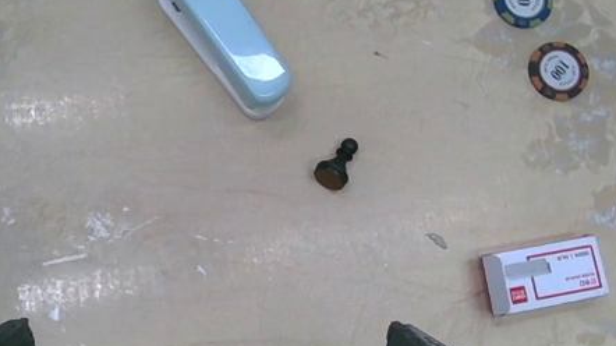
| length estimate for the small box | 7 centimeters |
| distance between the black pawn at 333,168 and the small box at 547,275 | 14 centimeters |
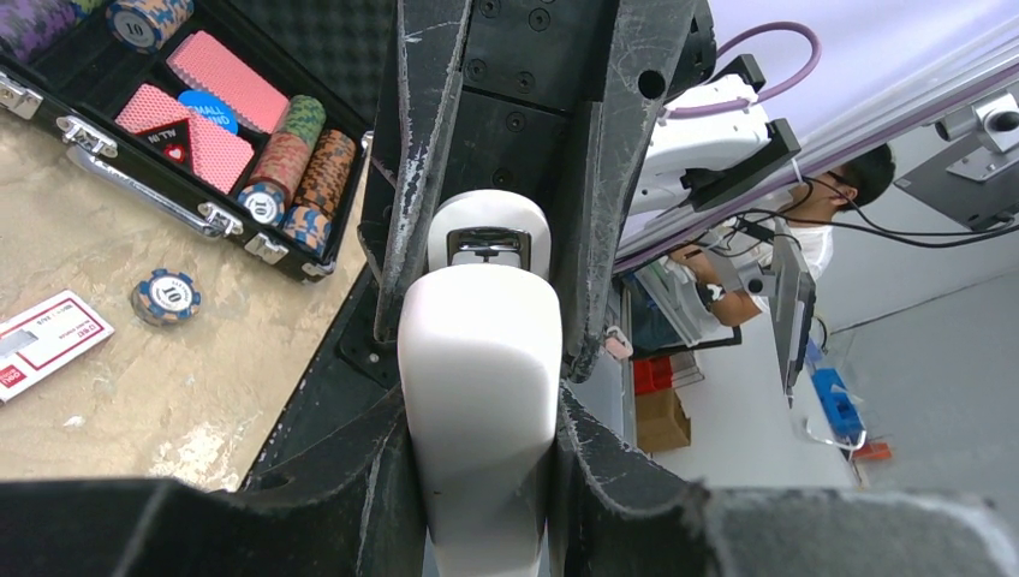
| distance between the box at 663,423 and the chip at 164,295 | 261 centimeters |
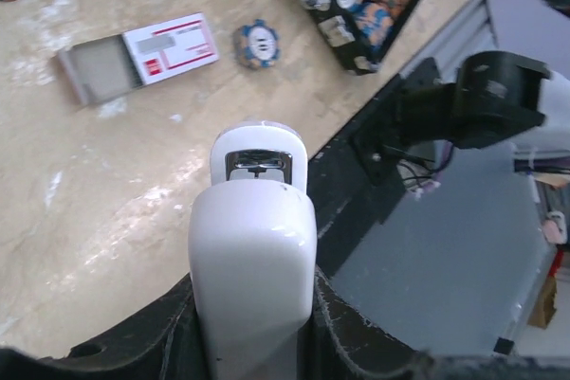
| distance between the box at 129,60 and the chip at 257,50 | 11 centimeters |
